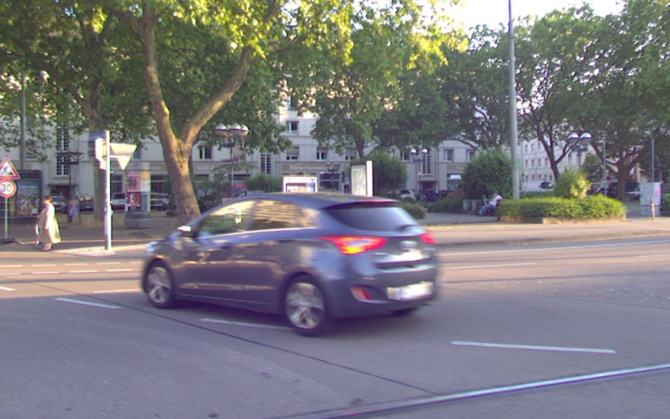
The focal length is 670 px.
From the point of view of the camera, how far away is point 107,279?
12556 millimetres

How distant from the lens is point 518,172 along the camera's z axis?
3031 centimetres

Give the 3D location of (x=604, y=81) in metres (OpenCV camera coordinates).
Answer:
(28.82, -13.26, 69.94)

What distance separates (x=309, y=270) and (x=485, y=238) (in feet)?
5.80

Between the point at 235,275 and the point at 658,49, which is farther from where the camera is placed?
the point at 658,49

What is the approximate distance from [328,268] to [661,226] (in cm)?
2569

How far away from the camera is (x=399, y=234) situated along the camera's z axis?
20.0ft

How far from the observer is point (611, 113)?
57.6 meters

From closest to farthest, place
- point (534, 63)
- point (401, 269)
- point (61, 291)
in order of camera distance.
point (401, 269), point (61, 291), point (534, 63)

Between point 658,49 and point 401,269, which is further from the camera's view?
point 658,49

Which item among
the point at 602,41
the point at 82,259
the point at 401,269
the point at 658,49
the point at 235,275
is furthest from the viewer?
the point at 602,41

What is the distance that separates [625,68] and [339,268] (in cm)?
5756

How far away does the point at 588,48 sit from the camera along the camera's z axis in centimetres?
6037

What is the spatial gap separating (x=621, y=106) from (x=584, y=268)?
49.8 meters

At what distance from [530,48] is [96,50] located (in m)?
48.5

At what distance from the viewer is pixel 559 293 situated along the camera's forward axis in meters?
9.76

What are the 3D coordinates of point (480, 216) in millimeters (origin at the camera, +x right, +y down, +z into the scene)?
(7185, 335, 32738)

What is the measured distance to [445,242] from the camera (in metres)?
6.10

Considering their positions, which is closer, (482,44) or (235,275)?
(235,275)

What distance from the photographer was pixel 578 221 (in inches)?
1079

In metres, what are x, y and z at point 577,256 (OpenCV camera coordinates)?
(6.21, 1.15, 17.02)

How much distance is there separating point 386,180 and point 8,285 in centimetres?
3170

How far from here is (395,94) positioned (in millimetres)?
31077
